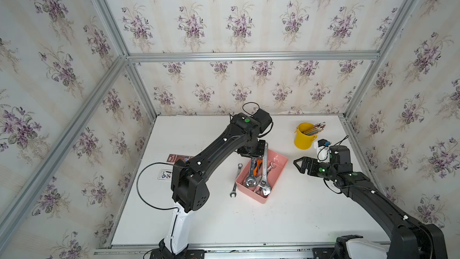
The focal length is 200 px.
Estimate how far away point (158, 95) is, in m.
1.149
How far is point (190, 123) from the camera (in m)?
1.259
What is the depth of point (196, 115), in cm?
126.0
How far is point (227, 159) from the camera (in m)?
0.589
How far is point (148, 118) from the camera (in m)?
1.216
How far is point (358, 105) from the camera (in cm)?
117.8
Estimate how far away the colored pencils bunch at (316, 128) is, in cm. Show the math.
Actual size ≈ 9.9 cm
Opposite edges: (307, 134), (325, 123)
Size in the image = √((325 - 307)² + (134 - 123)²) = 21 px
Depth = focal length × actual size / size in the image = 200 × 9.9 / 21 = 94.3 cm
